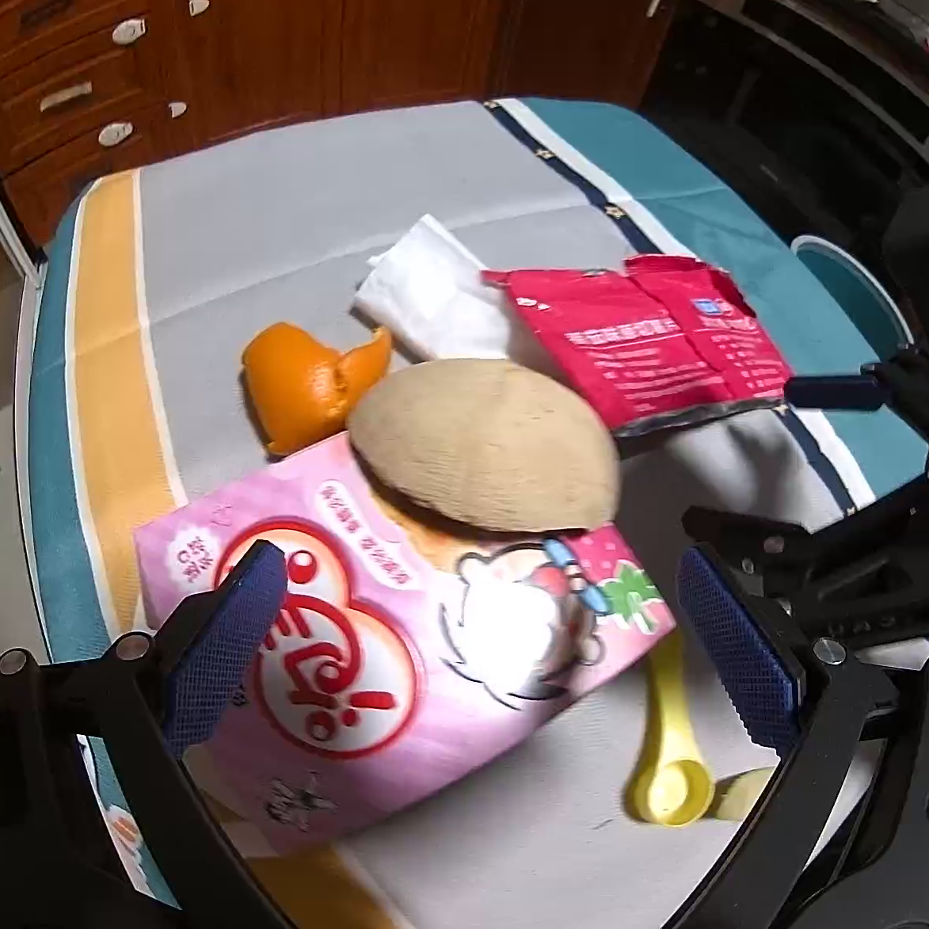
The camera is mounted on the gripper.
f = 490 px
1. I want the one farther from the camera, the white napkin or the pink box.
the white napkin
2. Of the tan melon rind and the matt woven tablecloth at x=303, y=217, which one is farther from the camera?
the matt woven tablecloth
